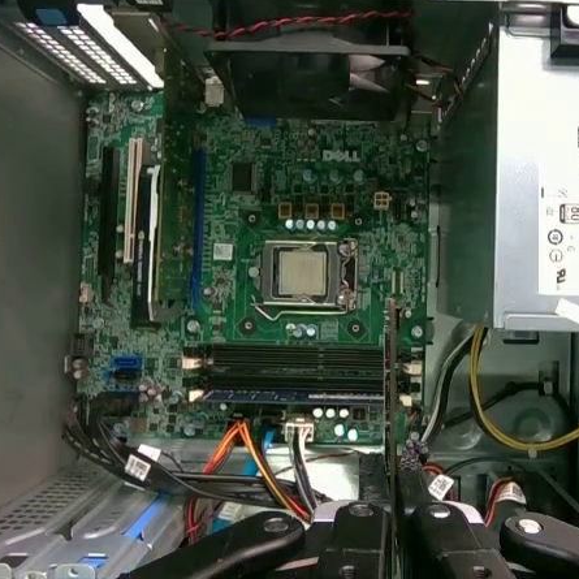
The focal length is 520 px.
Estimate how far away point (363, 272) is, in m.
0.36
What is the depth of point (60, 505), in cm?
28.8
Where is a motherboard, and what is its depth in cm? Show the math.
Position in the image: (250, 247)
Opposite edges: (84, 255), (426, 282)
Span in pixels = sqrt((426 - 84)^2 + (282 - 255)^2) = 343 px
Real span ≈ 24.1 cm
Distance from the camera = focal length * real span / span in pixels = 520 * 24.1 / 343 = 36.5 cm
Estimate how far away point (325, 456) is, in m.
0.36
